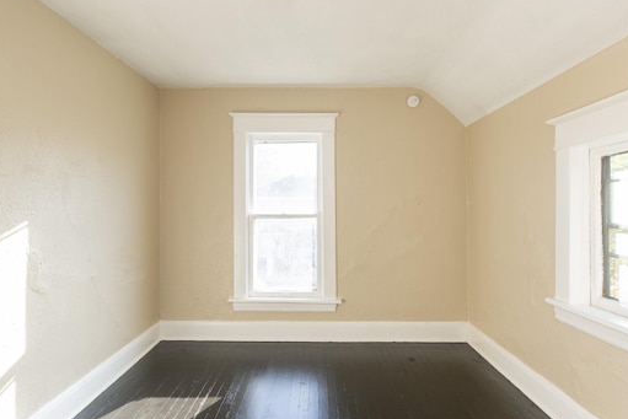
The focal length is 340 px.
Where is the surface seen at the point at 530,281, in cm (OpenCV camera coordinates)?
(148, 49, 229)

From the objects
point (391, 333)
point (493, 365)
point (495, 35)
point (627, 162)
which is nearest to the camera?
point (627, 162)

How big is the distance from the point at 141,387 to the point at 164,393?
203 mm

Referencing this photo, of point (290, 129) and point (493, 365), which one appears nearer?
point (493, 365)

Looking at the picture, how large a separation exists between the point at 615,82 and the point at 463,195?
167 cm

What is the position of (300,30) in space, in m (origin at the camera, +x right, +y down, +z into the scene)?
(-0.08, -1.14, 2.20)

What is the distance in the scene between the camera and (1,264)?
172 cm

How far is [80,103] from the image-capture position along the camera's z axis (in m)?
2.24

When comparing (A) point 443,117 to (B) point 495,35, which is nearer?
(B) point 495,35

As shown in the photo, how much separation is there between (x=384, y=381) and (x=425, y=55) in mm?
2411

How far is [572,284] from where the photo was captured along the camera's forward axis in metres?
1.92

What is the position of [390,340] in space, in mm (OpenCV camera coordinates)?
(714, 1222, 3173)

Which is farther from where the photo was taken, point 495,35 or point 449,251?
point 449,251

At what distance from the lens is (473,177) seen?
310 centimetres

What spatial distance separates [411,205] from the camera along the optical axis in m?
3.21

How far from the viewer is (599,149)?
185 cm

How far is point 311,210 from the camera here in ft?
10.8

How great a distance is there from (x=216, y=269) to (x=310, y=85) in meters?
1.93

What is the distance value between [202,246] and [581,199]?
2956 millimetres

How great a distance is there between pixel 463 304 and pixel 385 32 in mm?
2453

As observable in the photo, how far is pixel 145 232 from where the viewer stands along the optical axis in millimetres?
3062

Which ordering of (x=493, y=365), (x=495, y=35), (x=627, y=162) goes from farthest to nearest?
(x=493, y=365), (x=495, y=35), (x=627, y=162)

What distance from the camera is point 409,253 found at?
3.21 meters
